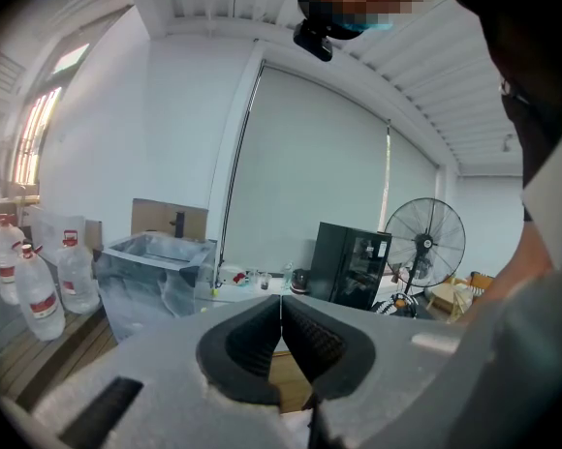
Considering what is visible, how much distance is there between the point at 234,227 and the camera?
1.247 m

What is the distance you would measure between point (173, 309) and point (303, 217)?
1.204m

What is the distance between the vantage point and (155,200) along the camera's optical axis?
0.866 m

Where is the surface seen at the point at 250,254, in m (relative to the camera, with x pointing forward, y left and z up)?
(1.310, 0.279, -0.271)

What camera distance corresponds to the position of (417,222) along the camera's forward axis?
3.330 feet

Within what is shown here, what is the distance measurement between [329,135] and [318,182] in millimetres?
537

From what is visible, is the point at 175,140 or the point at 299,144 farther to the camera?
the point at 299,144

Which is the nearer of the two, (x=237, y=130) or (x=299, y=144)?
(x=237, y=130)

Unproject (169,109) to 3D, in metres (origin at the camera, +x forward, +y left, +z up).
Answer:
(0.795, 0.876, 0.899)

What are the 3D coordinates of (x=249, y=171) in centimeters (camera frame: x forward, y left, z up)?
(121.5, 27.3, 46.0)

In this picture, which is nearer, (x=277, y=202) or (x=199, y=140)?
(x=199, y=140)

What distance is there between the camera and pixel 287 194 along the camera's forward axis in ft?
4.340

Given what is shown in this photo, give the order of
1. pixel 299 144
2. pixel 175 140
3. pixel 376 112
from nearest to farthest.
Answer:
pixel 175 140, pixel 299 144, pixel 376 112

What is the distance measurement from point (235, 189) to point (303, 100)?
117.3 cm

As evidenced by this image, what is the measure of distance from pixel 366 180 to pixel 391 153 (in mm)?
712

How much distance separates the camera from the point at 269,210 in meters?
1.301

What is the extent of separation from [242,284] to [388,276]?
84.73 inches

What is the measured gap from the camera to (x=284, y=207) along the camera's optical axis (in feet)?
4.366

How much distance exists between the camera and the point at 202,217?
951 millimetres

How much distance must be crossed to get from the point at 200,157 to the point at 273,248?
979 millimetres

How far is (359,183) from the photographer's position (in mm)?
1510

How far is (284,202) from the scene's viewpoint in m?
1.325

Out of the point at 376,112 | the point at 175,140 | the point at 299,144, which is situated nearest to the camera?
the point at 175,140
